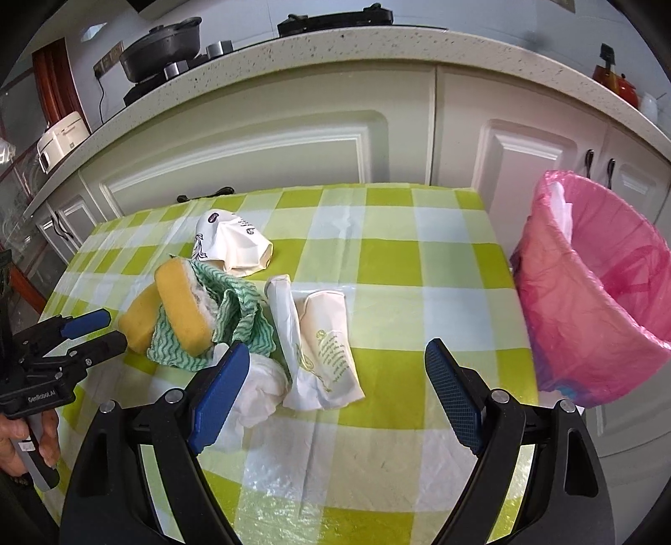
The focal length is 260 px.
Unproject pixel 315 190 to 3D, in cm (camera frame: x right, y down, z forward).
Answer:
(-2.8, -11.2, 32.3)

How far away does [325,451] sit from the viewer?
137mm

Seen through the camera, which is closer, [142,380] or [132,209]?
[142,380]

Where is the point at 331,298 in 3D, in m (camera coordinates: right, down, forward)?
(-0.004, 0.016, 0.191)

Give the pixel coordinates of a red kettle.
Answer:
(626, 92)

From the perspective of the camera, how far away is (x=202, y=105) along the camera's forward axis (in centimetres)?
25.8

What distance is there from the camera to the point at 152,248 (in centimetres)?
30.3

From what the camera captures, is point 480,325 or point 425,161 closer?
point 480,325

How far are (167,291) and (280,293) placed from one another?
83mm

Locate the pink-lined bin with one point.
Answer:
(587, 302)

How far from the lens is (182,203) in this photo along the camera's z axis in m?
0.37

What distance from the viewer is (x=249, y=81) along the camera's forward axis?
0.769ft

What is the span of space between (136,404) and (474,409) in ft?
0.84

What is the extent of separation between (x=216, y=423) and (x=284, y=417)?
0.09 m

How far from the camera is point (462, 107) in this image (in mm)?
235

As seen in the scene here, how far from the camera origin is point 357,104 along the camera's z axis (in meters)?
0.26

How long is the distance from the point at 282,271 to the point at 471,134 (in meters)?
0.28

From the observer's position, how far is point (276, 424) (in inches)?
5.95

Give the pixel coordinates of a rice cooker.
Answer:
(59,138)

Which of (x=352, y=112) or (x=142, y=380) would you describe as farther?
(x=352, y=112)

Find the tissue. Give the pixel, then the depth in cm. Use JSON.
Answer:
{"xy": [260, 390], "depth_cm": 13.9}
